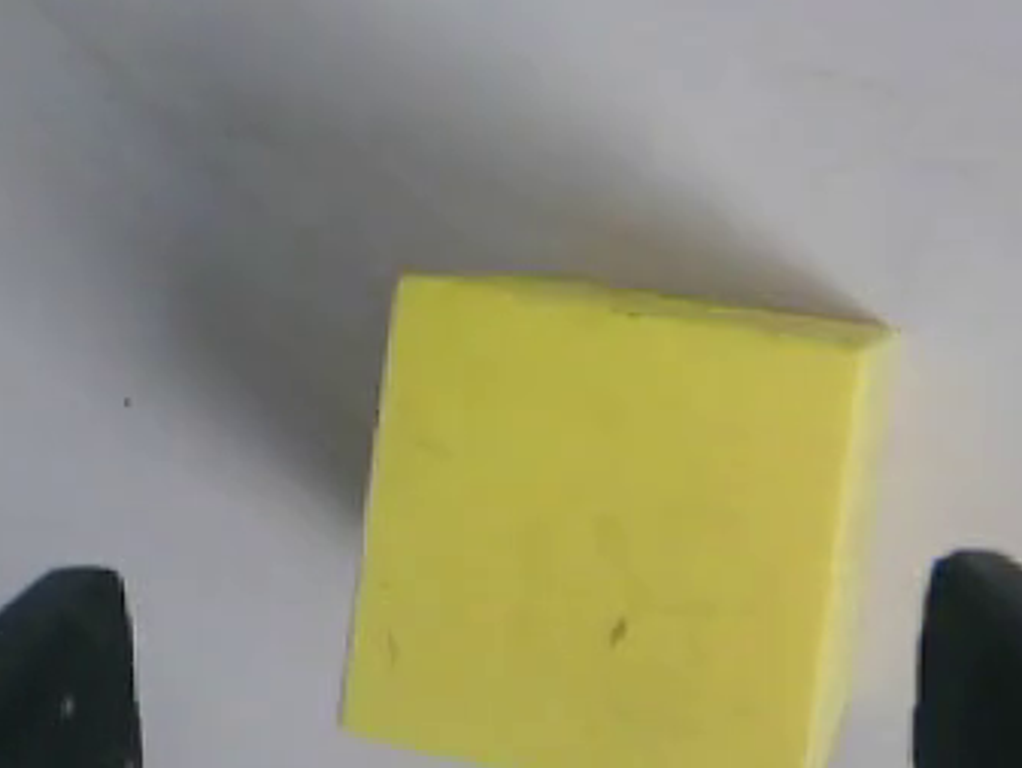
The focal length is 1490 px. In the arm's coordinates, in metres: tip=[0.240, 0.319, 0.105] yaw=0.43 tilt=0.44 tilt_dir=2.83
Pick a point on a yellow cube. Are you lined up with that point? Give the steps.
Yellow cube: pixel (623, 478)
Going straight down, the gripper lands at: (684, 504)
Gap right in the picture ≈ -0.008 m
Gap up in the picture ≈ 0.002 m
Picture right, in the arm's axes = (cos(yaw), sin(yaw)) = (cos(0.43), sin(0.43)) = (0.909, 0.417)
Picture up, in the arm's axes = (-sin(yaw), cos(yaw)) = (-0.417, 0.909)
Move = gap right × picture right + gap up × picture up = -0.008 × (0.909, 0.417) + 0.002 × (-0.417, 0.909) = (-0.008, -0.002) m
New position = tip + move = (0.240, 0.319) + (-0.008, -0.002) = (0.232, 0.317) m
Length of the move = √((-0.008)² + (-0.002)²) = 0.008 m
Lined up (within 0.02 m)? 0.008 < 0.02, so yes
